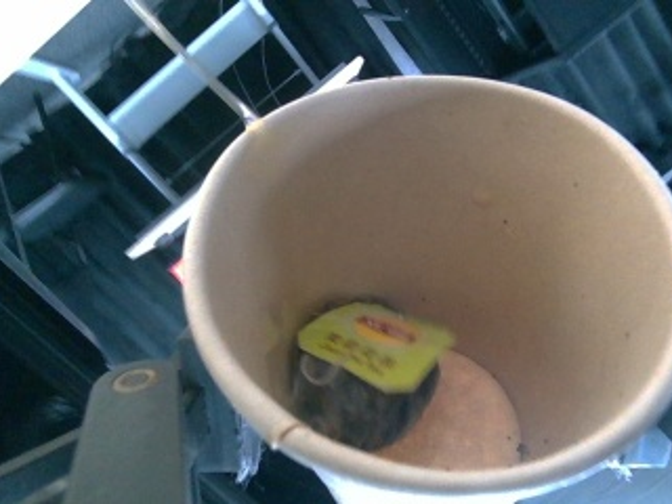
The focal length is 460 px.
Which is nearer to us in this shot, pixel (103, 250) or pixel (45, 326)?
pixel (45, 326)
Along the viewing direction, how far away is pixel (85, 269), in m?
2.30 metres
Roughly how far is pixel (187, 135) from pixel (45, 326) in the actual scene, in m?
1.12 metres
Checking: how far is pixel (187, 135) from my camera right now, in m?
2.07 metres
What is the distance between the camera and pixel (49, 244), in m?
2.24 metres
